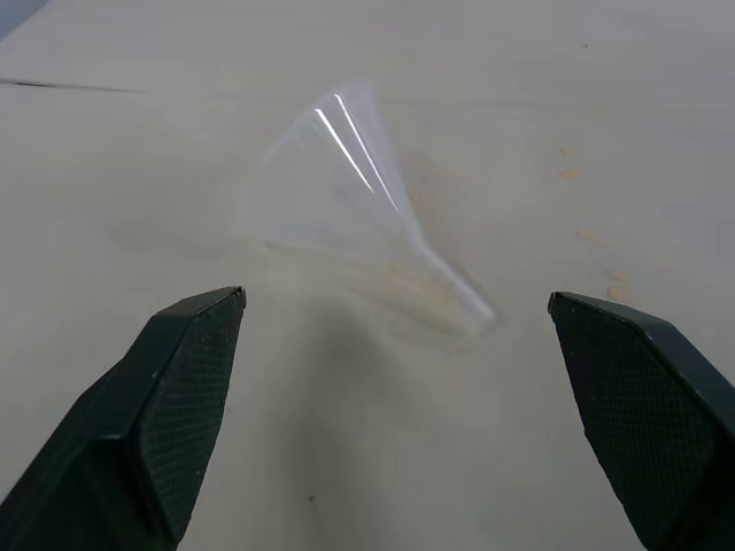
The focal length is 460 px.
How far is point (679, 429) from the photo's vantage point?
0.203 feet

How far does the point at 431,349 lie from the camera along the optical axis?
133 millimetres

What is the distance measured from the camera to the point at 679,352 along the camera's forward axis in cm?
6.7

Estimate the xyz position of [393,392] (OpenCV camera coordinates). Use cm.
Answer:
(0.7, 3.2, 12.4)

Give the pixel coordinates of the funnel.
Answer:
[355, 217]

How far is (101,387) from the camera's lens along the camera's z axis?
2.40 inches

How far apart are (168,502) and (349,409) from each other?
0.06 metres

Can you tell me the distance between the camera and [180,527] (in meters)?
0.07

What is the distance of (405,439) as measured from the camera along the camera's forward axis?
115mm

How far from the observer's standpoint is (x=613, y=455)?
7.6 centimetres

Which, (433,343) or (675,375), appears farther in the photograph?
(433,343)

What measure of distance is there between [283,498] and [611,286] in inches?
4.85

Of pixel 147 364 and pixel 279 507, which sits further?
pixel 279 507

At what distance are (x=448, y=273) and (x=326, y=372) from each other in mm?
52

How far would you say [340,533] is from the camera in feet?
0.33

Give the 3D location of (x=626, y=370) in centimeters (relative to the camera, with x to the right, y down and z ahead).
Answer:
(4.2, 1.5, 7.3)

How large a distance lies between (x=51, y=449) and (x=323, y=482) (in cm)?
6.7

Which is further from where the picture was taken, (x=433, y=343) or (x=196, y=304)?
(x=433, y=343)
